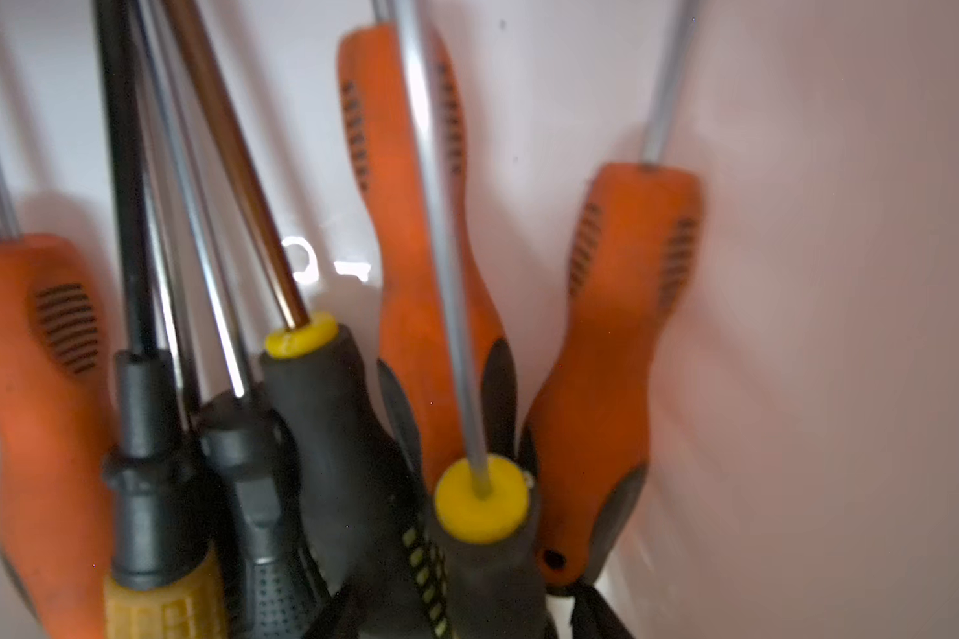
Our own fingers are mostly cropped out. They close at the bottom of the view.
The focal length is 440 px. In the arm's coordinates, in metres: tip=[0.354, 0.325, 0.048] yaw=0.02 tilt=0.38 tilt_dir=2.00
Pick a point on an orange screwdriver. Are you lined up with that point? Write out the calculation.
Orange screwdriver: pixel (19, 287)
Where the gripper would land: (479, 612)
Offset right in the picture ≈ -0.084 m
Offset up in the picture ≈ 0.064 m
Picture right, in the arm's axes = (cos(yaw), sin(yaw)) = (cos(0.02), sin(0.02)) = (1.000, 0.020)
Picture up, in the arm's axes = (-sin(yaw), cos(yaw)) = (-0.020, 1.000)
Move = offset right * picture right + offset up * picture up = -0.084 * (1.000, 0.020) + 0.064 * (-0.020, 1.000) = (-0.085, 0.062) m
Goal = tip + move = (0.354, 0.325) + (-0.085, 0.062) = (0.269, 0.387) m
Distance to move = sqrt((-0.085)^2 + 0.062^2) = 0.105 m
Lined up (within 0.02 m)? 0.105 >= 0.02, so no
